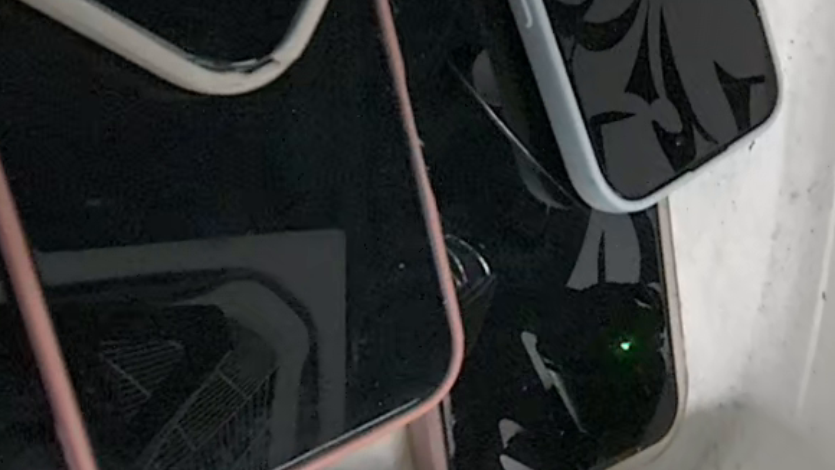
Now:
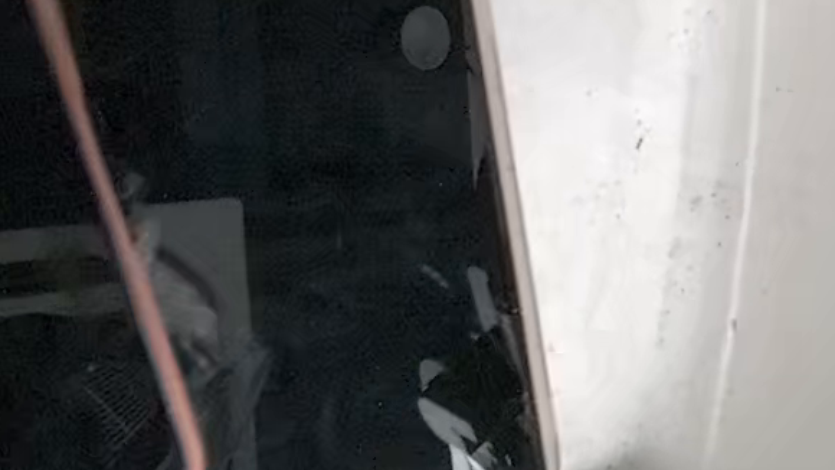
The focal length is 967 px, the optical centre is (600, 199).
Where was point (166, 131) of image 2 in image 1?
[439, 110]
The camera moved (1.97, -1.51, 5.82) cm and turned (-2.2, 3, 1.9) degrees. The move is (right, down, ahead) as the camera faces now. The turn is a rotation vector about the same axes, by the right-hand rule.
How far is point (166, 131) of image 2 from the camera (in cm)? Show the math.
Same point in image 1: (439, 110)
Lens distortion: small
Without the rotation = (439, 110) rotated by (2.2, -3, -1.9) degrees = (382, 78)
Parallax in x = 382 - 166 = 216 px
Pixels from centre = 382 - 600 = -218 px
Depth = (focal length * move right - pixels from centre * move ahead) / parallax = (967 * 1.97 - (-218) * 5.82) / 216 = (1904.99 - (-1268.76)) / 216 = 3173.75 / 216 = 14.7 cm
